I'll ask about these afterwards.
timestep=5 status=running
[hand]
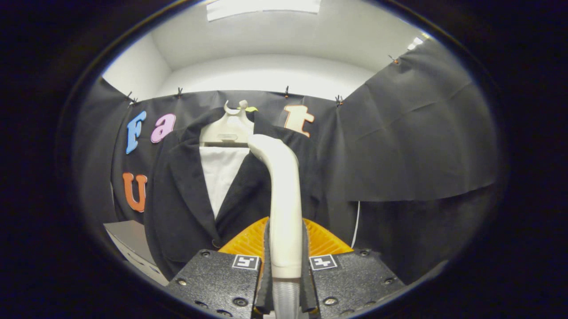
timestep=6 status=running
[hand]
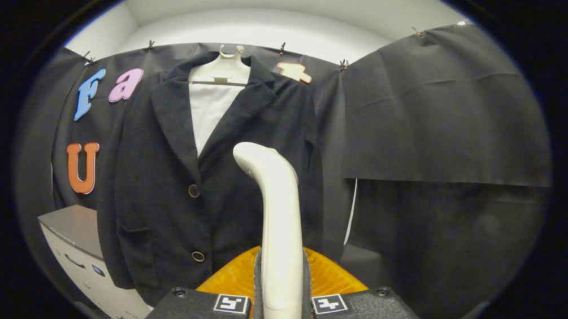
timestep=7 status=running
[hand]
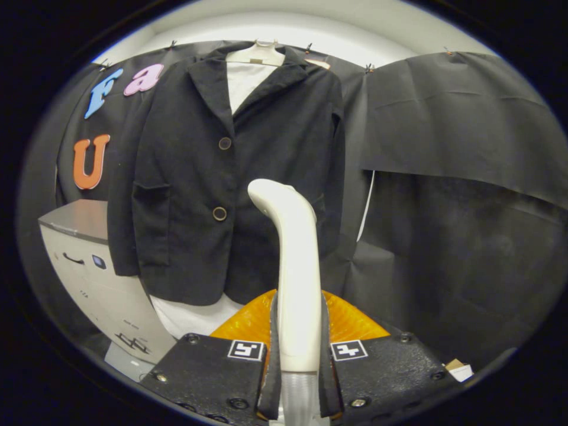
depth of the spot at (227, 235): 0.297 m
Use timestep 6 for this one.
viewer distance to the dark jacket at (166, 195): 0.235 m
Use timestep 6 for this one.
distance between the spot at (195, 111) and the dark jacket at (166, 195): 0.173 m
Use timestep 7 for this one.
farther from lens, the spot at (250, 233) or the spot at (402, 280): the spot at (402, 280)
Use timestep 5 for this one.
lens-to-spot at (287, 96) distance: 0.903 m
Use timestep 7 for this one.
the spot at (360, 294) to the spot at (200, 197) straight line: 0.934 m
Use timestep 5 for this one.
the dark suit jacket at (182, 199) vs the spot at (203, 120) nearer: the dark suit jacket at (182, 199)
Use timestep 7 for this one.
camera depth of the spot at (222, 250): 0.298 m
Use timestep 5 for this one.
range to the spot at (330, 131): 0.915 m
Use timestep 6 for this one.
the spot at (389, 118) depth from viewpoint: 0.603 m
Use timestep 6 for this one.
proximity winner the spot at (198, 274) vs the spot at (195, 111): the spot at (198, 274)
